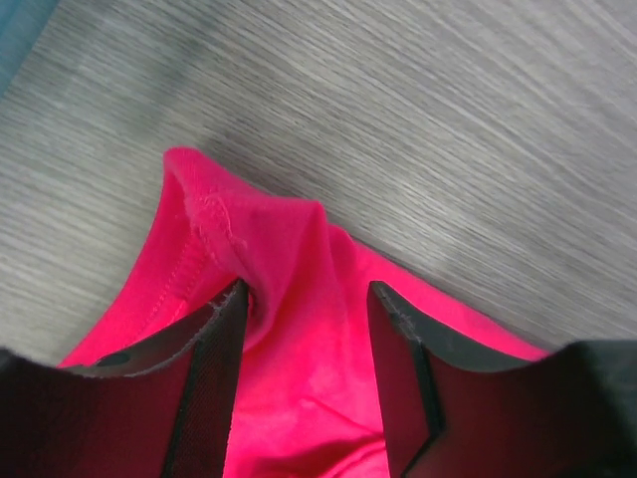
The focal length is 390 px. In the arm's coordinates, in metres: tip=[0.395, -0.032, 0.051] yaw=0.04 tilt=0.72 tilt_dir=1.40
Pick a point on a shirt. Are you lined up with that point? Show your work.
Shirt: at (290, 250)
Where the gripper would land, going straight down: (302, 274)
Gap right in the image ≈ -0.006 m
Gap up in the image ≈ 0.011 m
Image right, in the arm's axes = (cos(yaw), sin(yaw)) = (cos(0.04), sin(0.04)) = (0.999, 0.040)
Image up, in the arm's axes = (-sin(yaw), cos(yaw)) = (-0.040, 0.999)
Move = gap right × image right + gap up × image up = -0.006 × (0.999, 0.040) + 0.011 × (-0.040, 0.999) = (-0.006, 0.011) m
Target = tip + move = (0.395, -0.032) + (-0.006, 0.011) = (0.389, -0.021) m
Length of the move = √((-0.006)² + 0.011²) = 0.013 m
Lined up (within 0.02 m)? 0.013 < 0.02, so yes
